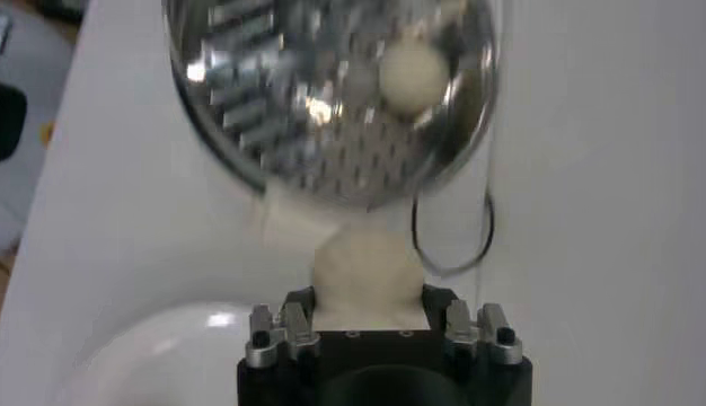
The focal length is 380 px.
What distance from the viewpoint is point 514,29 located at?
648 millimetres

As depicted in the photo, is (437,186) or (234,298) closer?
(437,186)

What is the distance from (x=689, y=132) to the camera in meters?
0.37

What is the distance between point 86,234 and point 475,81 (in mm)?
452

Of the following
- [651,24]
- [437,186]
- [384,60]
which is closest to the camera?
[437,186]

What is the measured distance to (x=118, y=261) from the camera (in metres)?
0.43

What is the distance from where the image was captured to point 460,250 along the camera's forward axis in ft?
1.89

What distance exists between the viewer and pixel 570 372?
0.42 meters

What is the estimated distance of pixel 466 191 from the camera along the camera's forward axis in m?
0.59

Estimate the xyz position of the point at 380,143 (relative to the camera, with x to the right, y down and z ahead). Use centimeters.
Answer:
(2.8, -6.1, 38.5)

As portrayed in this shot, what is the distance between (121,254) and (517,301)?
510 mm

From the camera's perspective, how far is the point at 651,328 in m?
0.36

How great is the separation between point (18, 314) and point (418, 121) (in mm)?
470

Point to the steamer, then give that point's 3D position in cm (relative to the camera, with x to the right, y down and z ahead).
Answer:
(328,99), at (-2.4, -10.2, 37.0)

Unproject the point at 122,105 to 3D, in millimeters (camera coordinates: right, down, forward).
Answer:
(-278, -117, 450)

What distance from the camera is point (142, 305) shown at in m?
0.43

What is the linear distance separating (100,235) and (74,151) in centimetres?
10.0
